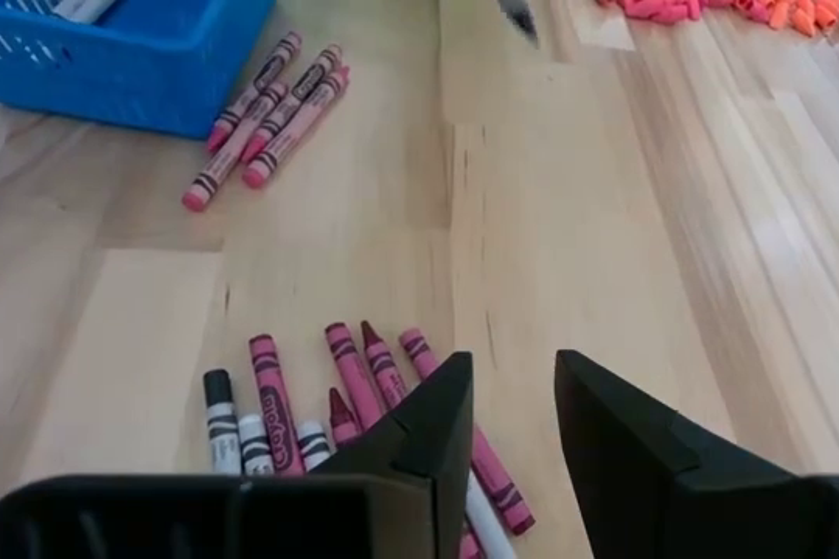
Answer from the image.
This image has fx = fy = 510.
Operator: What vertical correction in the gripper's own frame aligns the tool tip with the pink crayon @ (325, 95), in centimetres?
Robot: up: 5.5
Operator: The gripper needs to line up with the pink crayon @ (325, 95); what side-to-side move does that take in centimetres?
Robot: left: 8.4
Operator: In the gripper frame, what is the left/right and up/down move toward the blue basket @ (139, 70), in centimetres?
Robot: left: 13.8; up: 6.5
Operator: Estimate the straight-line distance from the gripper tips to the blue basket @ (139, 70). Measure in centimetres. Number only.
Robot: 18.8
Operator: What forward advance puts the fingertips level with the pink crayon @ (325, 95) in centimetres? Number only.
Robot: 16.8
